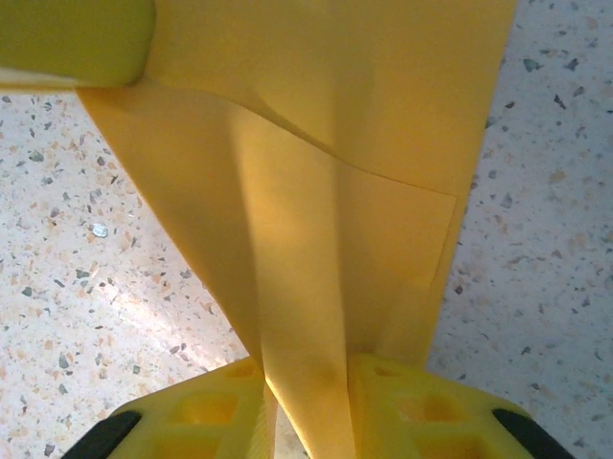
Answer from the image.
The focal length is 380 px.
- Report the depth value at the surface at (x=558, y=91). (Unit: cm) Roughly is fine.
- 10 centimeters
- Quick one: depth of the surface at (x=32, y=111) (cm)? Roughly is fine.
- 11 centimeters
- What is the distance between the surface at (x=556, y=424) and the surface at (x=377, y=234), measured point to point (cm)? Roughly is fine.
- 6 centimeters
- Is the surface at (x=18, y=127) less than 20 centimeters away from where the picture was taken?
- yep
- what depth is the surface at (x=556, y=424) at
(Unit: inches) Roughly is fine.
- 4 inches
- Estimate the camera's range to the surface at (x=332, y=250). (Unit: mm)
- 96 millimeters
